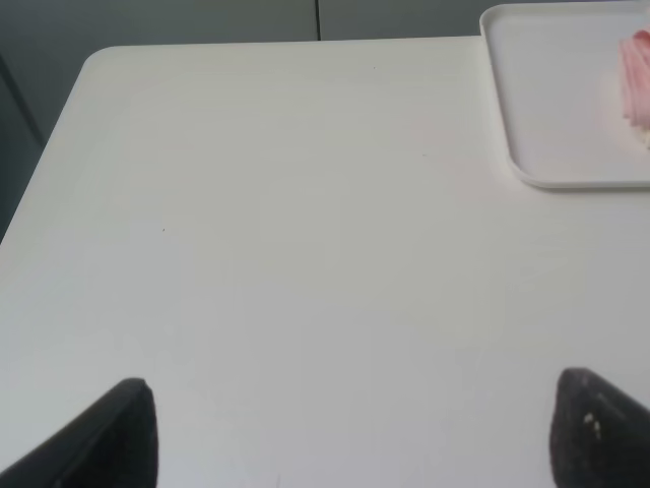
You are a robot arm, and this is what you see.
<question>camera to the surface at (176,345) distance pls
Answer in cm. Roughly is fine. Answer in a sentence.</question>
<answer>Its depth is about 43 centimeters.</answer>
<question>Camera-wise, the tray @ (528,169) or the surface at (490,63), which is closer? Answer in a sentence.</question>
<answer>The tray @ (528,169) is nearer the lens.</answer>
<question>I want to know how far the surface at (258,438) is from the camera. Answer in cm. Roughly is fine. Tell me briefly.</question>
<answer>Roughly 38 centimeters from the viewpoint.</answer>
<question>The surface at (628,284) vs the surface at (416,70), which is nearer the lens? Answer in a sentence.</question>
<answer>That would be the surface at (628,284).</answer>
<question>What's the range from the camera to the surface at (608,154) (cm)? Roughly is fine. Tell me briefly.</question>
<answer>About 53 centimeters.</answer>
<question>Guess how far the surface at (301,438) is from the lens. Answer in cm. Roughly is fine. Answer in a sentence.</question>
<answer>It's 38 centimeters away.</answer>
